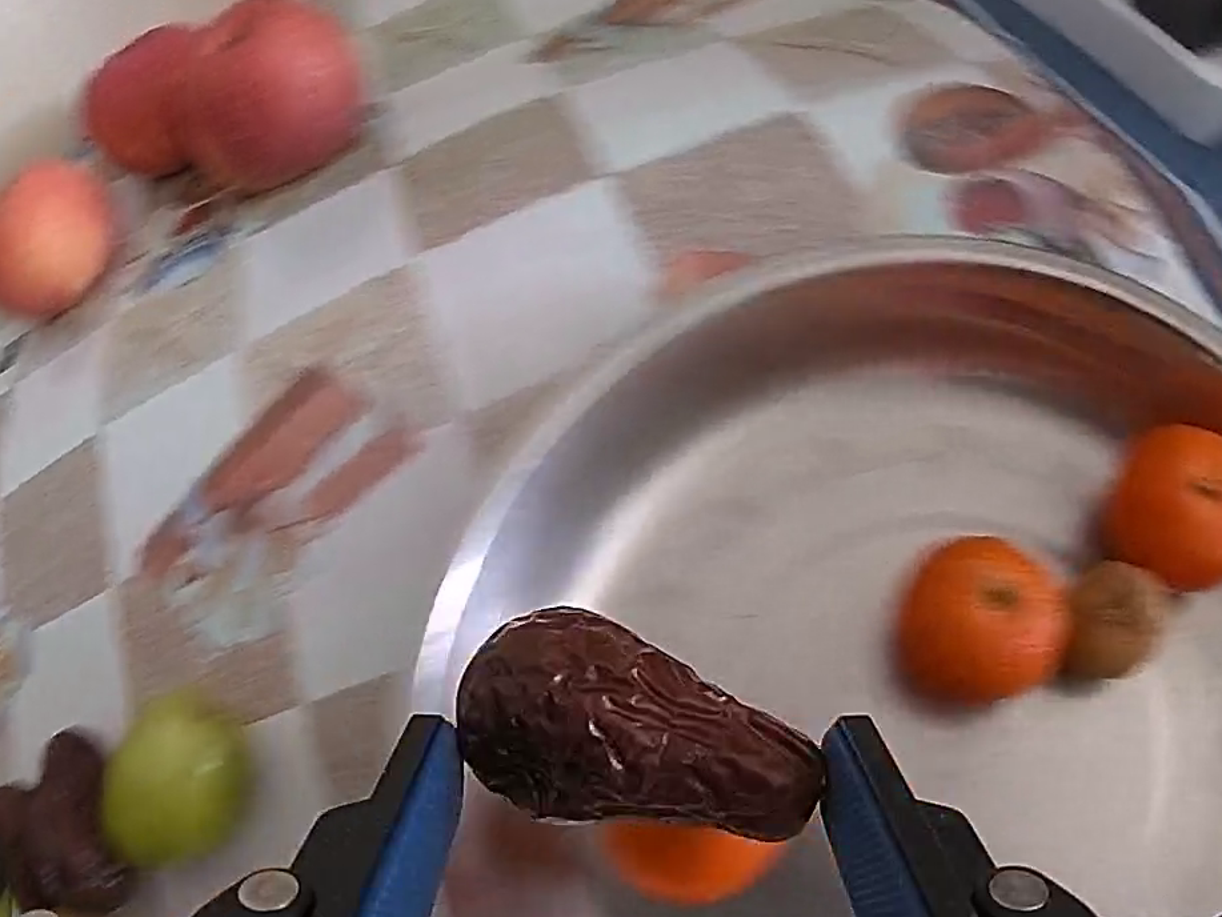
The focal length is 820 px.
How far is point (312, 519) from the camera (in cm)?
22.5
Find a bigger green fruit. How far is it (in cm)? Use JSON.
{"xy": [181, 765], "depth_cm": 17.4}
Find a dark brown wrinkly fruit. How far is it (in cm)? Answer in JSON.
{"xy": [581, 724], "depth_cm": 11.2}
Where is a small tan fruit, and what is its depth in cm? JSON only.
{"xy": [1121, 604], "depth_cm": 15.1}
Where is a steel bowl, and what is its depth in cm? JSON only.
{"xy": [744, 483], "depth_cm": 20.3}
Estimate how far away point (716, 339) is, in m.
0.191
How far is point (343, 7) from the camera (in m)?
0.339
